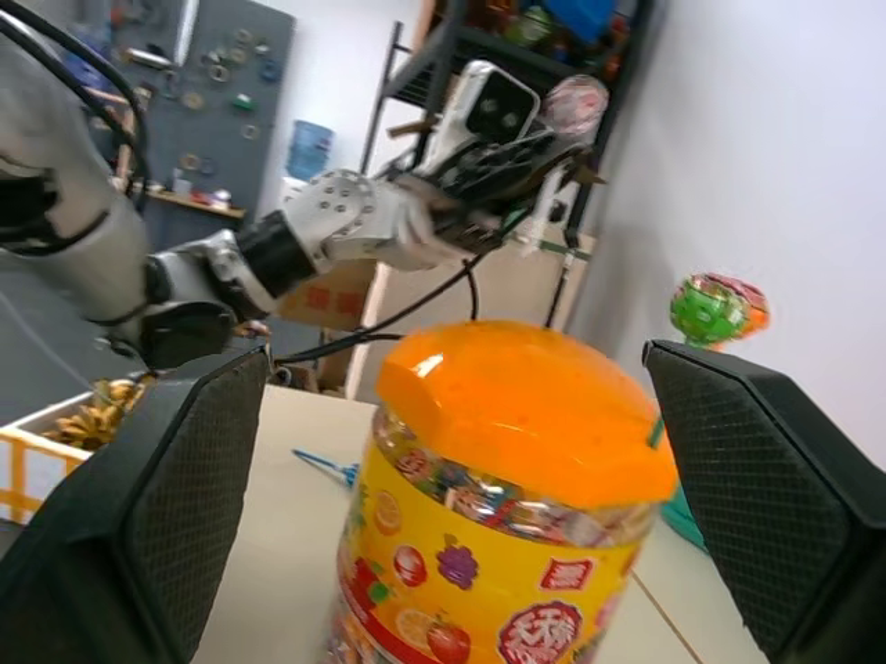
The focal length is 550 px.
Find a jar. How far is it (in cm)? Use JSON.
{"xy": [508, 490], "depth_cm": 21.1}
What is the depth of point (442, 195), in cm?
32.8
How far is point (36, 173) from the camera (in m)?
0.245
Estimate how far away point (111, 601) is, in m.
0.057
